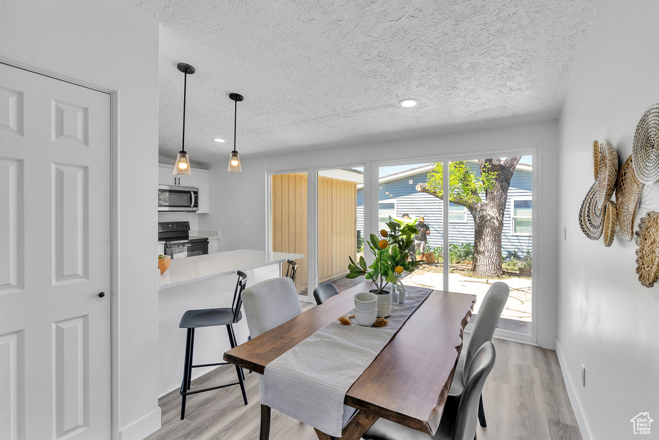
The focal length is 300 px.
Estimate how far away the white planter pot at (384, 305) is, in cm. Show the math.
Opposite edges: (384, 289), (384, 318)
Physical size ≈ 16.2 cm
Size in the image = 318 - 289 = 29 px
Depth = focal length × physical size / size in the image = 300 × 16.2 / 29 = 167.6 cm
